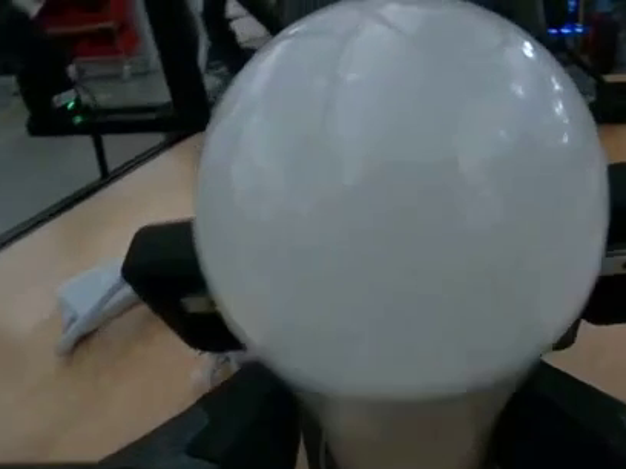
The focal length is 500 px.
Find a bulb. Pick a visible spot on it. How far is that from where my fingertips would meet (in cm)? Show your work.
Where the fingertips would meet: at (396, 365), depth: about 10.9 cm
Bulb: at (399, 224), depth: about 5.7 cm
Ahead = object depth - fingertip depth = 5.7 - 10.9 = -5.2 cm
Right of the fingertips: about -0.5 cm
Down from the fingertips: about -2.5 cm
Total distance = sqrt(ahead^2 + right^2 + down^2) = sqrt((-5.2)^2 + (-0.5)^2 + (-2.5)^2) = 5.8 cm
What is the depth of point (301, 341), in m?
0.060
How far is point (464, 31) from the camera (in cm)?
6.2
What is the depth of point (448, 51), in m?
0.061
